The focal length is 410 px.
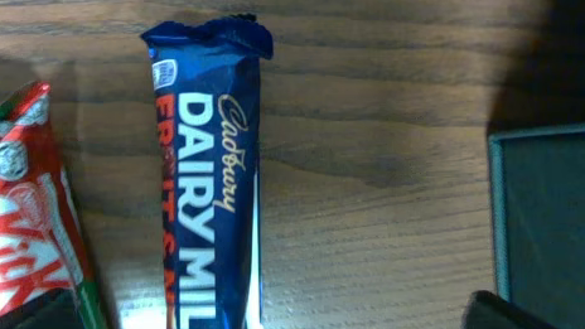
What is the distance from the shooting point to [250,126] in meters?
0.119

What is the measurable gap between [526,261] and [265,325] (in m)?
0.089

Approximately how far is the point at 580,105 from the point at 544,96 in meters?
0.015

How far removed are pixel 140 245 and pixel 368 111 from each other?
0.088 m

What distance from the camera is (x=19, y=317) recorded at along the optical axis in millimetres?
74

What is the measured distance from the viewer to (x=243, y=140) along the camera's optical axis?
0.381 feet

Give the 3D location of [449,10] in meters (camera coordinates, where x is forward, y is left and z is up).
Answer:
(0.147, -0.055, 0.054)

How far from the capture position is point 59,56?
12.4 centimetres

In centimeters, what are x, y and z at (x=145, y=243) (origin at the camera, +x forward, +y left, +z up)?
(13.0, 4.8, -2.6)

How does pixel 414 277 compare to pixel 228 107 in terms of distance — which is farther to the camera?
pixel 414 277

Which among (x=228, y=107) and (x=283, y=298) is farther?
(x=283, y=298)

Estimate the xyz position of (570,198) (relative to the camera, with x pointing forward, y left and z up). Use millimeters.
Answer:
(121, -79, -10)

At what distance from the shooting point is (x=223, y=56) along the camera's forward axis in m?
0.114

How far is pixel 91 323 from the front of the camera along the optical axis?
11.4 cm

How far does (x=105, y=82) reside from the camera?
4.97 inches

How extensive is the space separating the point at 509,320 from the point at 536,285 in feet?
0.224

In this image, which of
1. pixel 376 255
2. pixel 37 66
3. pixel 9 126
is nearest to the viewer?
pixel 9 126

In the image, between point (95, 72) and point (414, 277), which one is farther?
point (414, 277)

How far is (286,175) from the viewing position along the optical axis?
13.8cm

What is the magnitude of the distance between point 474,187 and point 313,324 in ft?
0.247

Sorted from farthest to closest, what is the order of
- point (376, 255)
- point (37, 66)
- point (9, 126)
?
point (376, 255) > point (37, 66) > point (9, 126)

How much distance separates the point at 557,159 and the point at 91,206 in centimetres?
14.2

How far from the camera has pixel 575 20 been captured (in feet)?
0.515
